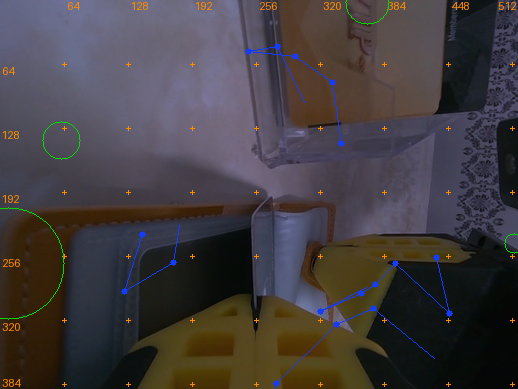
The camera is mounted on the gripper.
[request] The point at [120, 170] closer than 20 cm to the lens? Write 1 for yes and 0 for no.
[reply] 1
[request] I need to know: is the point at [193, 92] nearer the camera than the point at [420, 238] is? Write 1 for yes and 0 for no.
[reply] 1
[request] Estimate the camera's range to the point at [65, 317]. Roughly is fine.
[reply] 6 cm
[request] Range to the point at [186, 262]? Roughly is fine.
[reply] 9 cm
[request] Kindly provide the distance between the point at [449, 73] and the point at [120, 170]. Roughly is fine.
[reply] 13 cm
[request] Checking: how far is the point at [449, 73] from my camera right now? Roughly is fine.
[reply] 12 cm
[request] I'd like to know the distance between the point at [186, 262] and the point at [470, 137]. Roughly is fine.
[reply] 62 cm
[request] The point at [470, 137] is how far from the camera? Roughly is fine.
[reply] 55 cm
